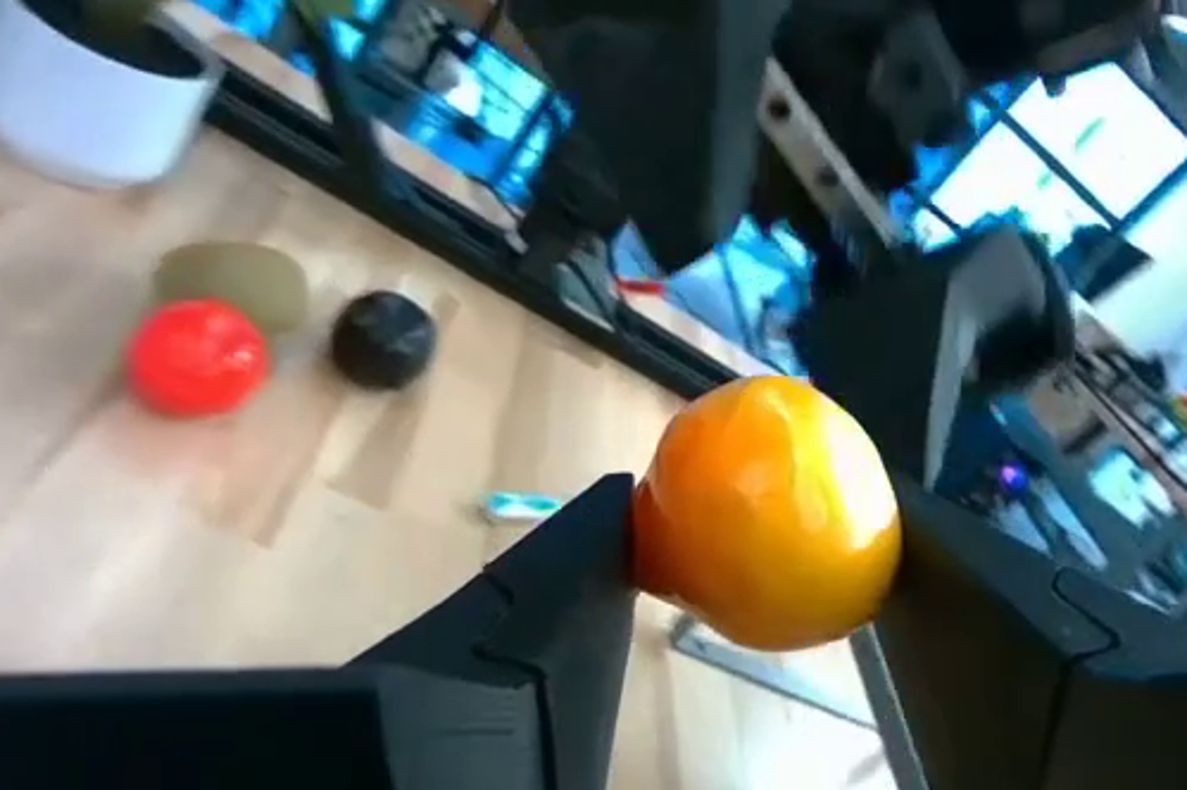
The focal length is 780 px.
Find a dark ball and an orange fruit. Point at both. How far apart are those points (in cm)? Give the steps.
Dark ball: at (386, 327), depth ~ 43.6 cm
Orange fruit: at (767, 519), depth ~ 7.9 cm
Offset across the image ~ 18.4 cm
Depth offset = 43.6 - 7.9 = 35.7 cm
Total distance = sqrt(offset across the image**2 + depth offset**2) = sqrt(18.4**2 + 35.7**2) = 40.2 cm
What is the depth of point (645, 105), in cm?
12.5
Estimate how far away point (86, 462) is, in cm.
31.0
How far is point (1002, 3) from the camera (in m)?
0.171
